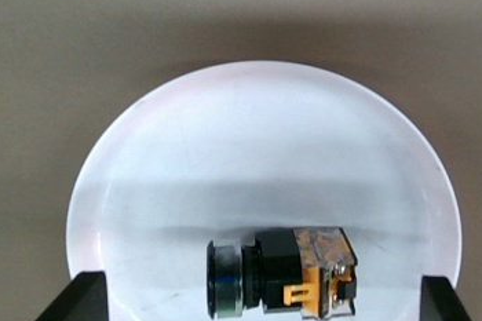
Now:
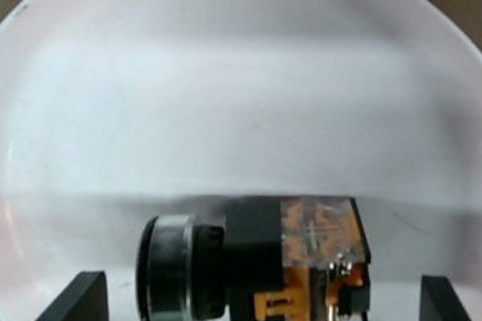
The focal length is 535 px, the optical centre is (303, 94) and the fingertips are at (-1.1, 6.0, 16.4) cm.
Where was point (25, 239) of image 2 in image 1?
[106, 258]
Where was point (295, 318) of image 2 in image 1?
[308, 304]
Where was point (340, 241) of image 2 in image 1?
[337, 253]
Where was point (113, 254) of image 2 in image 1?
[169, 271]
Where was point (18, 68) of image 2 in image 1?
[121, 141]
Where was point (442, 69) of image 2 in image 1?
[398, 144]
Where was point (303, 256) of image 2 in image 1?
[315, 262]
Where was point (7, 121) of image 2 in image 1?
[106, 177]
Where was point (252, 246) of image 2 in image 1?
[281, 257]
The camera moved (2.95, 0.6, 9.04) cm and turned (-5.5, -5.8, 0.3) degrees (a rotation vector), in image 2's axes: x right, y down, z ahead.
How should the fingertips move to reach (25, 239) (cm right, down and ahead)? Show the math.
Match in image 1: (106, 258)
Lens distortion: small
Without the rotation = (106, 258) rotated by (5.5, 5.8, -0.3) degrees = (170, 200)
Parallax in x = 170 − 25 = 145 px
Pixels from centre = 170 − 303 = -133 px
Depth = (focal length × move right − pixels from centre × move ahead) ÷ parallax = (535 × 2.95 − (-133) × 9.04) ÷ 145 = (1578.25 − (-1202.32)) ÷ 145 = 2780.57 ÷ 145 = 19.2 cm
Right of the camera = (x − centre x) × depth ÷ focal length = (25 − 303) × 19.2 ÷ 535 = -10.0 cm
Down from the camera = (y − centre y) × depth ÷ focal length = (239 − 94) × 19.2 ÷ 535 = 5.2 cm
From the fingertips = (right, down, depth) − fingertips = (-10.0, 5.2, 19.2) − (-1.1, 6.0, 16.4) = (-8.9, -0.8, 2.8) cm
Between the fingers? no
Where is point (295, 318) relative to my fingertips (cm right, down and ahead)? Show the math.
Match in image 1: (308, 304)
Lens distortion: small
Without the rotation = (308, 304) rotated by (5.5, 5.8, -0.3) degrees = (362, 248)
Parallax in y = 248 − 318 = -70 px
Pixels from centre = 248 − 94 = 154 px
Depth = (focal length × move down − pixels from centre × move ahead) ÷ parallax = (535 × 0.6 − 154 × 9.04) ÷ (-70) = (321 − 1392.16) ÷ (-70) = -1071.16 ÷ (-70) = 15.3 cm
Right of the camera = (x − centre x) × depth ÷ focal length = (295 − 303) × 15.3 ÷ 535 = -0.2 cm
Down from the camera = (y − centre y) × depth ÷ focal length = (318 − 94) × 15.3 ÷ 535 = 6.4 cm
From the fingertips = (right, down, depth) − fingertips = (-0.2, 6.4, 15.3) − (-1.1, 6.0, 16.4) = (0.9, 0.4, -1.1) cm
Between the fingers? yes
